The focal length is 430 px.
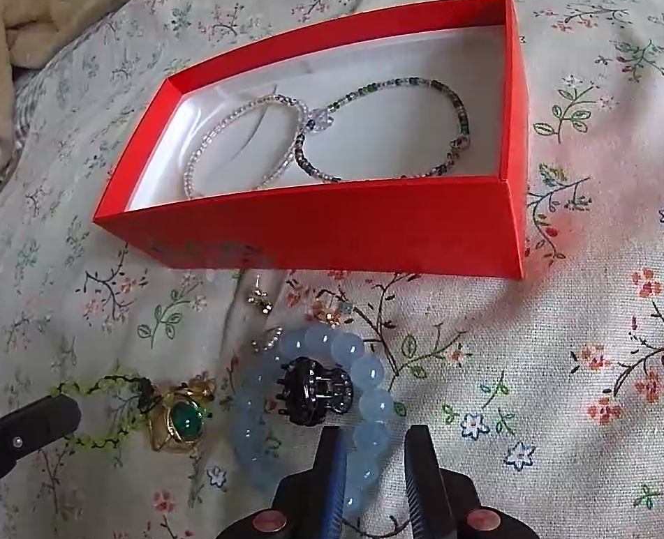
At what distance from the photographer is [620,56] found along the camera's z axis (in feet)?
0.54

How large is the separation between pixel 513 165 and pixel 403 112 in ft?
0.18

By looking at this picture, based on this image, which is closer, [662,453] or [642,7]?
[662,453]

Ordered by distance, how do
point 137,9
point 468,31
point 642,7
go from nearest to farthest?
1. point 468,31
2. point 642,7
3. point 137,9

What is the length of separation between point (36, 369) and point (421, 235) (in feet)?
0.86

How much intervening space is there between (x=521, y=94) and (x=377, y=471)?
0.446ft

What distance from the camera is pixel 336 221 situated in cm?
13.3

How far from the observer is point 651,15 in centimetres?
17.1

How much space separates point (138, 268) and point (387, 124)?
0.542 feet

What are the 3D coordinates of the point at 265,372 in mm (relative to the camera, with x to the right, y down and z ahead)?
(-25, 38, 157)

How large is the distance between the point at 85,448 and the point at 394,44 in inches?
9.76

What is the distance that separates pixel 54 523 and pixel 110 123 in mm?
332

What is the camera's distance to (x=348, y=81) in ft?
0.54

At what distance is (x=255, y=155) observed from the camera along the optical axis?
17.5cm

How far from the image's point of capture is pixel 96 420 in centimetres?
20.0

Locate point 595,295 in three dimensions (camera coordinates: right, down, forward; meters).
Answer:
(0.087, 0.006, 0.123)

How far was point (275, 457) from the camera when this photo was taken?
145 millimetres

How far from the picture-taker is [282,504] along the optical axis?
0.08m

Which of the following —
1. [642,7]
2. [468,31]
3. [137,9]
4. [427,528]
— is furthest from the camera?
[137,9]

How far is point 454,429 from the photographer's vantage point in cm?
12.5

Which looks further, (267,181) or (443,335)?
(267,181)

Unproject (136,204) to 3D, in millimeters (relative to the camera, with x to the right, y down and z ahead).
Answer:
(-95, -34, 193)
